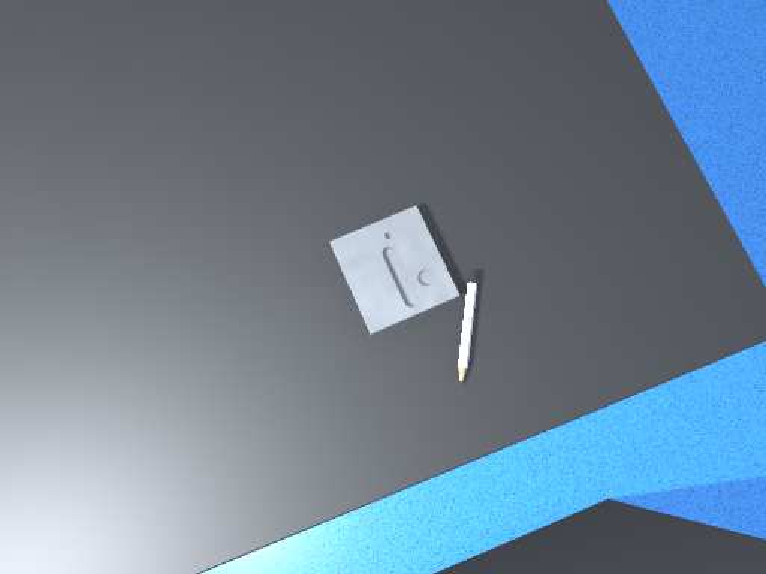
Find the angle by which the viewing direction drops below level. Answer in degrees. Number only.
76

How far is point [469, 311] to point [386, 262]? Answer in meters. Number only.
0.11

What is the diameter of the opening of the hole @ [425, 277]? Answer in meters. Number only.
0.02

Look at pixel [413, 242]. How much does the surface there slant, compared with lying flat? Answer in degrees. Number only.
0

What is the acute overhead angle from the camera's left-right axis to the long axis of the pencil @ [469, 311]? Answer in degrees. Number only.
82

